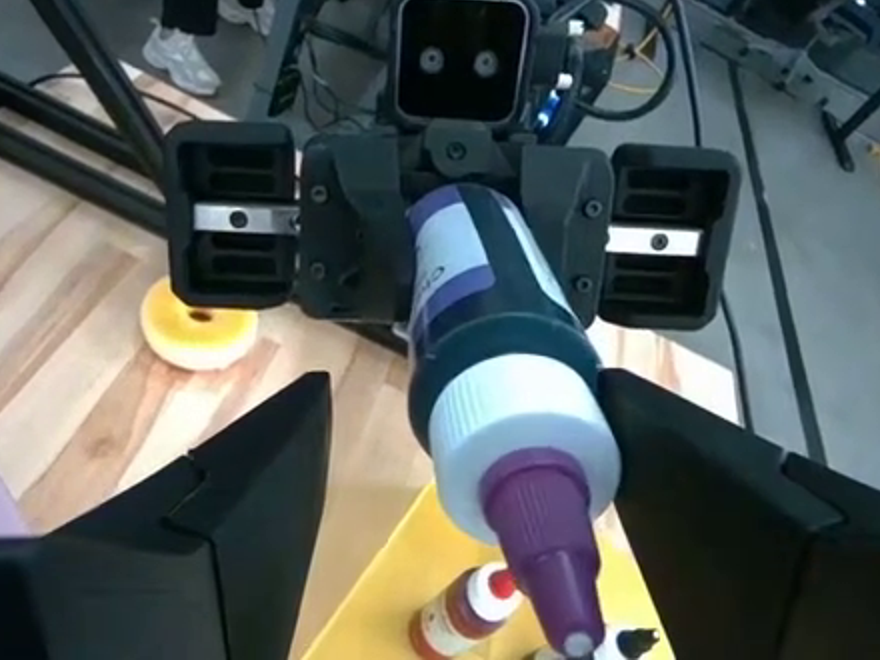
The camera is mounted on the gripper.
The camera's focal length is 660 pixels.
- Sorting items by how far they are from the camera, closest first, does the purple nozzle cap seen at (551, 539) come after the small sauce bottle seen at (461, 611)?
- no
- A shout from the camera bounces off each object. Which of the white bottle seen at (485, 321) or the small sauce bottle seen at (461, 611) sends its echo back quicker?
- the white bottle
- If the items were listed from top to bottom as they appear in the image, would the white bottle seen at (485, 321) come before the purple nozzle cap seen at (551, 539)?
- yes
